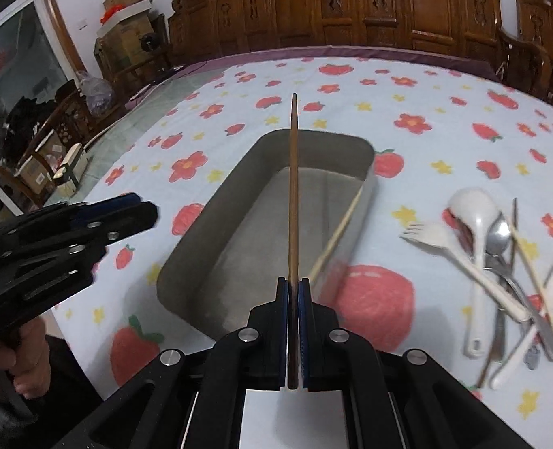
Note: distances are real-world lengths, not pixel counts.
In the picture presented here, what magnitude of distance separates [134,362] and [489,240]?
353mm

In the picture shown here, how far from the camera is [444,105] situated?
31.3cm

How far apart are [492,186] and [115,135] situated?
88.9 cm

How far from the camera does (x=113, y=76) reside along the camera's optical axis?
1.246 metres

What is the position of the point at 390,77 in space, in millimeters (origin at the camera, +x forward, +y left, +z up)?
(403, -225, 299)

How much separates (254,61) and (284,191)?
43.22 inches

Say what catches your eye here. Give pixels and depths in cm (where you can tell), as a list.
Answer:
- grey metal tray (197,252): 21.2 cm
- pale wooden chopstick (337,231)
- dark brown chopstick (293,179)

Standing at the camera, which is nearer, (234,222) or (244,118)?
(234,222)

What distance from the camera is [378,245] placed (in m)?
0.206

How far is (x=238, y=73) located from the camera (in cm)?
61.4

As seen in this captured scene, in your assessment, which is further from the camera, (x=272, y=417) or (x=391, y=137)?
(x=391, y=137)

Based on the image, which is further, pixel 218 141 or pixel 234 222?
pixel 218 141

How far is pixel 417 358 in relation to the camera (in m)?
0.060

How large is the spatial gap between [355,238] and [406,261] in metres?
0.050

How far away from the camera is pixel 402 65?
44.2 cm

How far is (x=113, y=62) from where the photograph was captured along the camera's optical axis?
1274mm

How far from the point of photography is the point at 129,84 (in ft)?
4.401

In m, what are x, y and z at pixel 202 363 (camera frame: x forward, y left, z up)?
(0.072, 0.026, -0.047)
